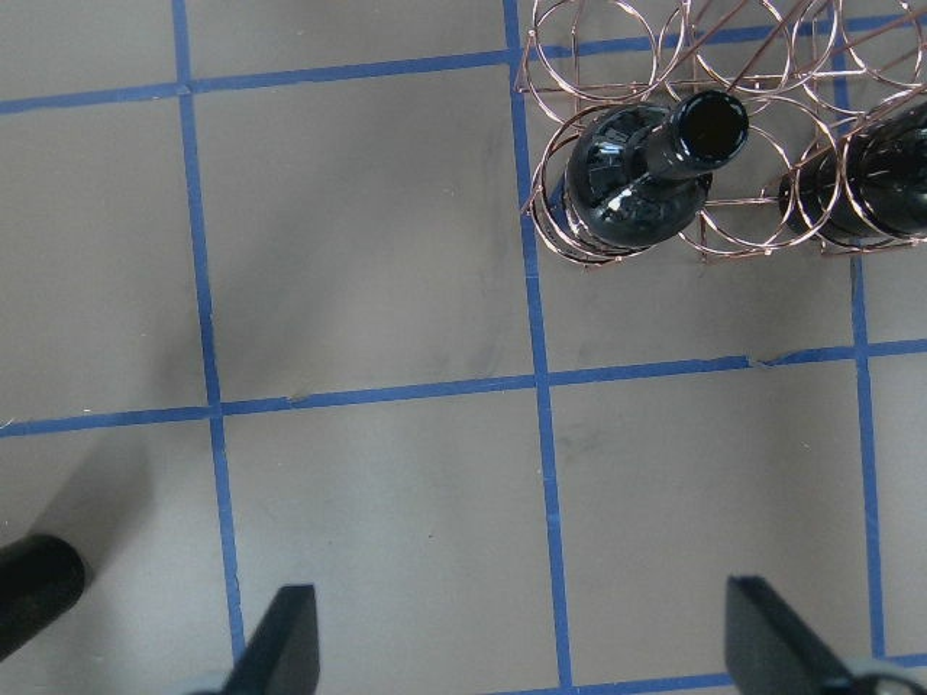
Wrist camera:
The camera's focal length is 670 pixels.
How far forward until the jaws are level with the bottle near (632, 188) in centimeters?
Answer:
16.4
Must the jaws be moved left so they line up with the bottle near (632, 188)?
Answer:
No.
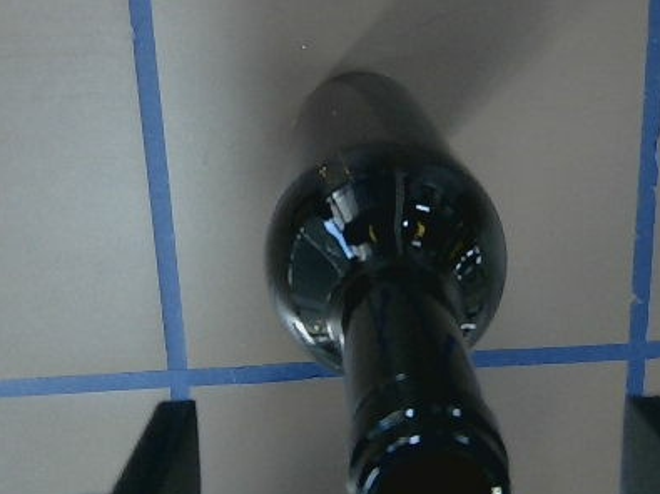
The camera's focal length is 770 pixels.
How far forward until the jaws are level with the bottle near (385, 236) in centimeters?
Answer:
4.7
